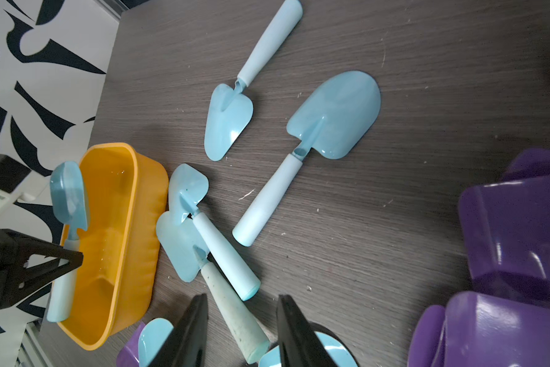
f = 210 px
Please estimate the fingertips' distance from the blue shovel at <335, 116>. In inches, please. Approximately 6.7 in.
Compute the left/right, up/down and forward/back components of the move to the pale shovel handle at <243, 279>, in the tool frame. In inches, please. 0.2 in to the left / 3.4 in down / 3.4 in forward.
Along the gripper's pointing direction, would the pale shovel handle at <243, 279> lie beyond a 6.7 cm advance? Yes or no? Yes.
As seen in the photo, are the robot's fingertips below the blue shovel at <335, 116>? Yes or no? Yes.
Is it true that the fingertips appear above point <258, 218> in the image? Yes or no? No.
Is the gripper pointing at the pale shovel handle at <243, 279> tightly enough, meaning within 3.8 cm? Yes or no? No.
